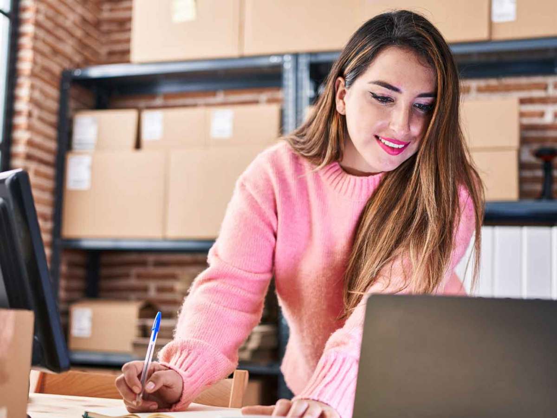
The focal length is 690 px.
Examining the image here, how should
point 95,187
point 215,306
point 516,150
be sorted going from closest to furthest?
point 215,306
point 516,150
point 95,187

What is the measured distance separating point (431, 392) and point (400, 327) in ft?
0.23

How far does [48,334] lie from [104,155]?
82.3 inches

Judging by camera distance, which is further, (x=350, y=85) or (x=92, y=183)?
(x=92, y=183)

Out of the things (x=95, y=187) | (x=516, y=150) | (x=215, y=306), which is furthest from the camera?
(x=95, y=187)

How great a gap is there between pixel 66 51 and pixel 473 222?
7.67ft

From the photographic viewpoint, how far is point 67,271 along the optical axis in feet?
10.2

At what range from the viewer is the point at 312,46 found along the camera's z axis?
2664 millimetres

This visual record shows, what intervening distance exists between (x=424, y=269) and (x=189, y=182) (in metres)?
1.63

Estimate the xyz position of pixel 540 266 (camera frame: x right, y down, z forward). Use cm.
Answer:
(89, 19, 235)

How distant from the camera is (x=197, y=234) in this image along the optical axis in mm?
2729

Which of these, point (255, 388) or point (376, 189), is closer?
point (376, 189)

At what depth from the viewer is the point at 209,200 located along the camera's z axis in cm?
272

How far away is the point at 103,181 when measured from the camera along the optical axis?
9.36ft

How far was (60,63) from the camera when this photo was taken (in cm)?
309

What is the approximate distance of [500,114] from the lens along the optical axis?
2451 millimetres

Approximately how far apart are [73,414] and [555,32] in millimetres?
2127

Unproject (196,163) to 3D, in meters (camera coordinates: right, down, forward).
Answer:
(-0.33, -0.18, 2.74)

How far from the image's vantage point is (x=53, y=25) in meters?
3.07

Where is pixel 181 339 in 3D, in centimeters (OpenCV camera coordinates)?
(-17, 22, 119)

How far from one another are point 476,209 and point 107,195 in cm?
182

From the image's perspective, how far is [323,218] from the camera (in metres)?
1.42
